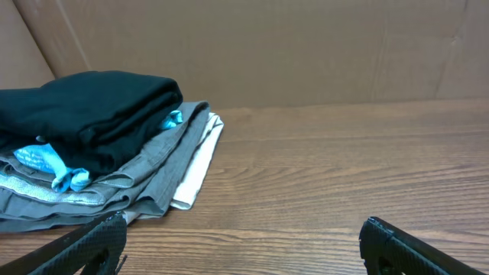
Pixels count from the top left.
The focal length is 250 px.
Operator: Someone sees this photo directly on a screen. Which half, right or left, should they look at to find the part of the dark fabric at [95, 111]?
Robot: left
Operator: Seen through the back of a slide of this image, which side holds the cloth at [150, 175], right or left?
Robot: right
